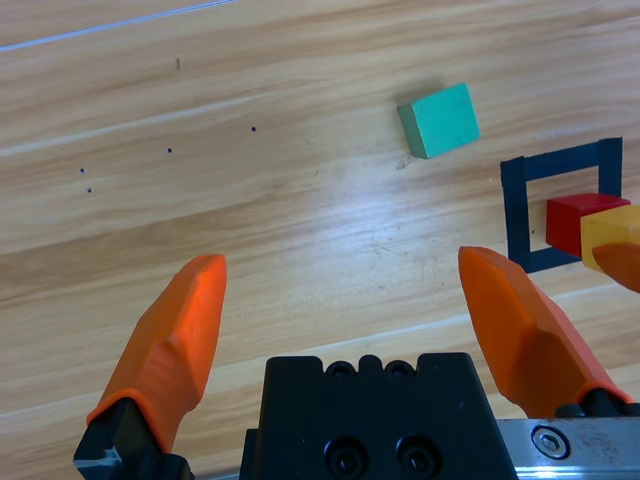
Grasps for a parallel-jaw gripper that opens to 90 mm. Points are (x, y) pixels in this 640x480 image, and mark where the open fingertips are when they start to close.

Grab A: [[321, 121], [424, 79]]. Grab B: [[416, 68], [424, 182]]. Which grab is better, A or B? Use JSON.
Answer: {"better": "B", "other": "slips"}

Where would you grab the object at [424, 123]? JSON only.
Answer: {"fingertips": [[406, 165], [447, 74]]}

